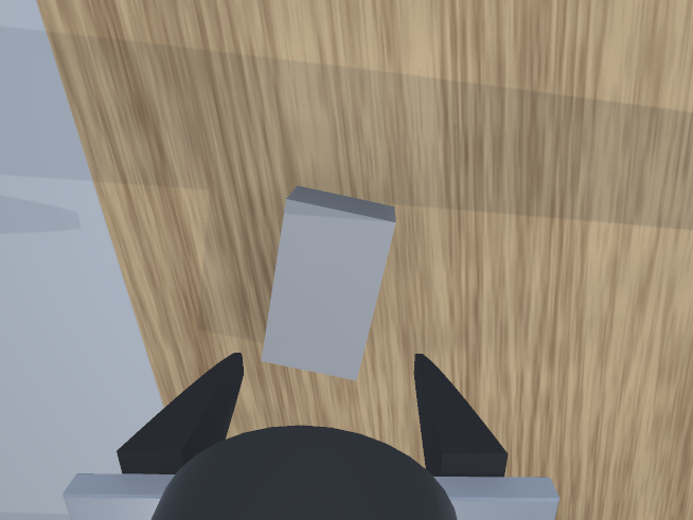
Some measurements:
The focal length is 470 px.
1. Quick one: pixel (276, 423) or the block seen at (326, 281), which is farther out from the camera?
Of the pair the block seen at (326, 281) and pixel (276, 423), the one farther out is pixel (276, 423).
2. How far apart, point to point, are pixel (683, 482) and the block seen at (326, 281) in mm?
Measured in 3D, the distance from pixel (683, 482) to the block seen at (326, 281) is 263 millimeters.
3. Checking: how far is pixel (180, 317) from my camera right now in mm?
From where the picture was taken, pixel (180, 317) is about 269 millimeters away.
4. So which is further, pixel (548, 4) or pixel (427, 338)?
For pixel (548, 4) versus pixel (427, 338), the deeper object is pixel (427, 338).
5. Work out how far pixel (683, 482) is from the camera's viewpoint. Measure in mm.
In this image, the depth of pixel (683, 482) is roughly 287 millimeters.
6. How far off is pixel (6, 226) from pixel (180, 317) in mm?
Between pixel (180, 317) and pixel (6, 226), the distance is 103 millimeters.
